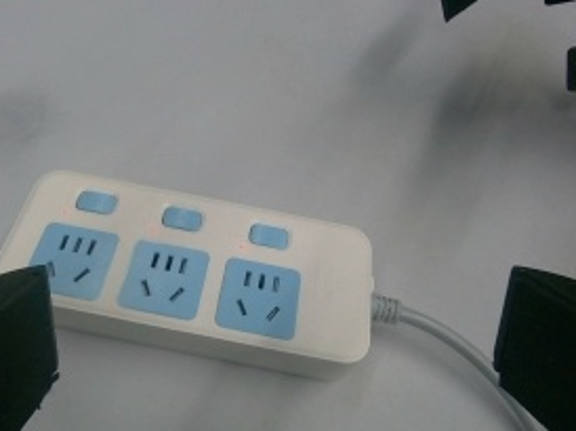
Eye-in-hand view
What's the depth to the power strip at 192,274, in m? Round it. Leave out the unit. 0.20
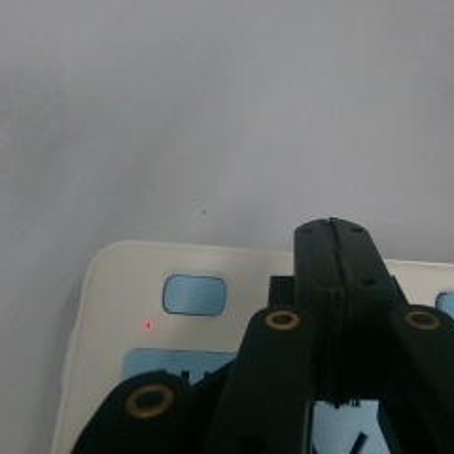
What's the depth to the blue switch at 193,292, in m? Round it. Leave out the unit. 0.12
